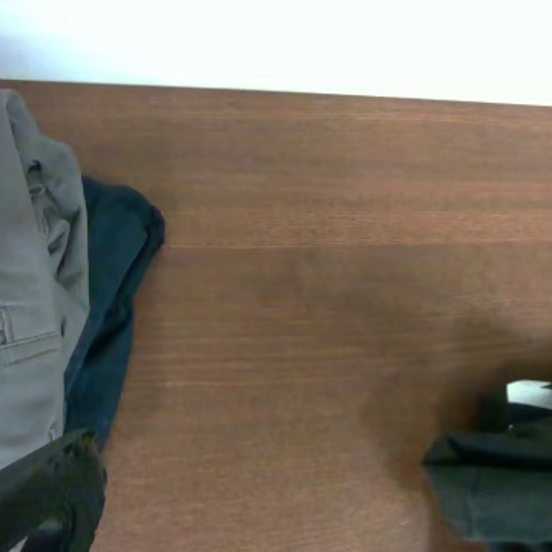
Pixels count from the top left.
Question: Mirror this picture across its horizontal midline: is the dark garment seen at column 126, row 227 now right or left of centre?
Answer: left

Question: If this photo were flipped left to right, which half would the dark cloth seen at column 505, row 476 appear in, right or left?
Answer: left

